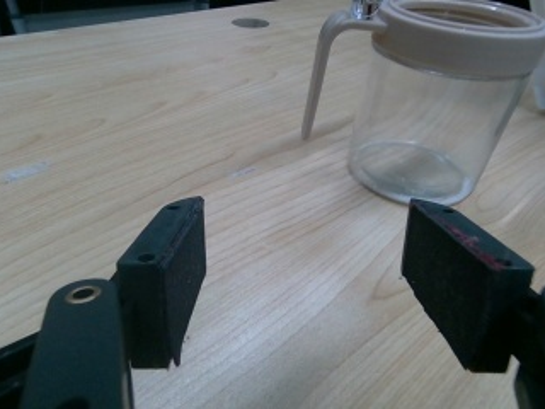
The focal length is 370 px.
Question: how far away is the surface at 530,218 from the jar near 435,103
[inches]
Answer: 3.7

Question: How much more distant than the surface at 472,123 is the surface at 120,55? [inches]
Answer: 7.4

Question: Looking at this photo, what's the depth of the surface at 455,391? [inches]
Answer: 5.2

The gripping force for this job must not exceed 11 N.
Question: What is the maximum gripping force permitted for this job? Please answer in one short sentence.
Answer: The maximum permitted gripping force is 11 N.

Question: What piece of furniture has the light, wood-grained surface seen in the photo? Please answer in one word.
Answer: Table

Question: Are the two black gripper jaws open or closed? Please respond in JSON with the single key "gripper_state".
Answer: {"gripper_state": "open"}

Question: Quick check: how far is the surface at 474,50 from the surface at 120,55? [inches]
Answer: 13.0

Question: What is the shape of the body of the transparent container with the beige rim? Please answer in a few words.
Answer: Roughly cylindrical

